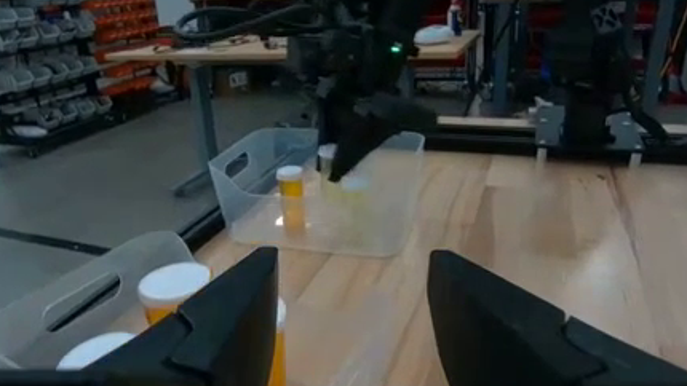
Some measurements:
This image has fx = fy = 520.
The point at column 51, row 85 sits 416 centimetres from the camera.
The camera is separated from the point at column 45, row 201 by 298 centimetres.
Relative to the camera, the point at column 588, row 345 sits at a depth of 7 centimetres.
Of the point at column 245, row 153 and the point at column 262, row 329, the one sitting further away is the point at column 245, row 153.
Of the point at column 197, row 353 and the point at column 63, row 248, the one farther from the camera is the point at column 63, row 248.
